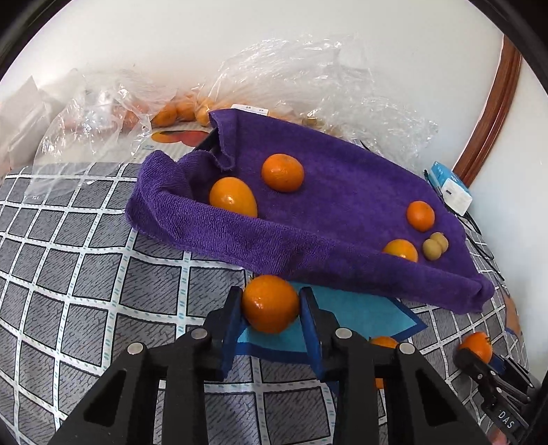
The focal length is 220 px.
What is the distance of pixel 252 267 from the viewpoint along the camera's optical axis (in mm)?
136

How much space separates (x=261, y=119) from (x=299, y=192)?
0.13m

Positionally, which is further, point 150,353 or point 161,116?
point 161,116

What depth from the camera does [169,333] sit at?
3.81 inches

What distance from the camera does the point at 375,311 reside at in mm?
141

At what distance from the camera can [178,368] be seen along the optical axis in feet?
0.17

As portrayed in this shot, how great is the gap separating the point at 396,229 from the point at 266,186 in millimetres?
152

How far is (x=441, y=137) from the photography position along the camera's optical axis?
41.6 centimetres

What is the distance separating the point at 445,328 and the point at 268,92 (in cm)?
39.4

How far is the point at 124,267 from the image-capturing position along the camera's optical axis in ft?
0.36

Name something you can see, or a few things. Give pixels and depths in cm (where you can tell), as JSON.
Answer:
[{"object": "purple towel", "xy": [343, 205], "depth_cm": 21.7}, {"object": "checked table cover", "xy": [82, 274]}]

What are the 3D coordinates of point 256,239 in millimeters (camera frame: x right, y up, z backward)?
(-10, -10, -125)

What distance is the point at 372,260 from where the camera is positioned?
13.1 cm

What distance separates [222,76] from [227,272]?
0.31 metres

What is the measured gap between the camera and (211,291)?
0.12 meters

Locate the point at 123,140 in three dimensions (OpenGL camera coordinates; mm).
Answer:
(-159, 91, -177)

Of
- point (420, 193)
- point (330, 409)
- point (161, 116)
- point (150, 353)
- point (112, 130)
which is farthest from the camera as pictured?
point (420, 193)
